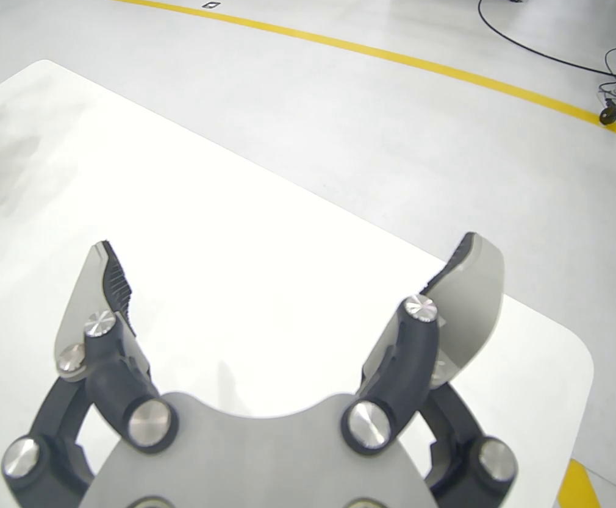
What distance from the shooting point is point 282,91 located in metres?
1.370

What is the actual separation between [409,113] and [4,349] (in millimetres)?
1526

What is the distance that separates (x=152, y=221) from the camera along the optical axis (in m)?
0.330

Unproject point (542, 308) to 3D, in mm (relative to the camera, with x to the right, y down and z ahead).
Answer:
(713, 164, 933)

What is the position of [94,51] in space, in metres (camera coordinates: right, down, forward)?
(-1.333, -1.263, 1.498)

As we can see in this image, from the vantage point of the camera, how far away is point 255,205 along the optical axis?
0.338 m

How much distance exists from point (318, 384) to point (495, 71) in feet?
6.357

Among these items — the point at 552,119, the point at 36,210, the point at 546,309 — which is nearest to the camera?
the point at 36,210

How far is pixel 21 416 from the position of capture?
240 millimetres

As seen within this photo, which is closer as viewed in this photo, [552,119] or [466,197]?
[466,197]

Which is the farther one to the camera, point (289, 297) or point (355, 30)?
point (355, 30)

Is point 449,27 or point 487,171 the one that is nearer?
point 487,171

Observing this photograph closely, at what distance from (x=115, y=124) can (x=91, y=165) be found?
86 mm

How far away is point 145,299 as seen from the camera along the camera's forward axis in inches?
11.38

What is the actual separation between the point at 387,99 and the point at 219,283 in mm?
1416

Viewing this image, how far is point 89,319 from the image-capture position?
79mm

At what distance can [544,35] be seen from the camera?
5.552 ft

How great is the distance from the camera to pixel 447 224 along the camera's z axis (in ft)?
3.486

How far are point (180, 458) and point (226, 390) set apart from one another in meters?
0.220

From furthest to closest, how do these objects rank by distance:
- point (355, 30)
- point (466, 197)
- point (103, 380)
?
point (355, 30), point (466, 197), point (103, 380)

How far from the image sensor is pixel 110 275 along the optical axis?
0.096m

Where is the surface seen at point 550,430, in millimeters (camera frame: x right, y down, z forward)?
(193, 141, 245)

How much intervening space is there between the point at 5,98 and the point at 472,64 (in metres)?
1.990
